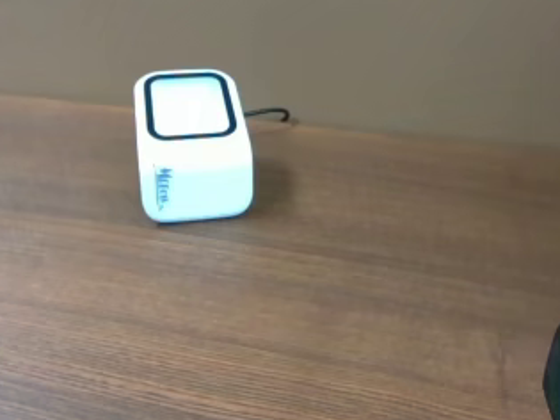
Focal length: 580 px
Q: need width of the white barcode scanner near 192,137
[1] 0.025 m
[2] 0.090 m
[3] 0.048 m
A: [2]
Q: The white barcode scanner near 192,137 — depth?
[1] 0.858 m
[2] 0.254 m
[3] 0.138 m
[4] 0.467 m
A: [4]
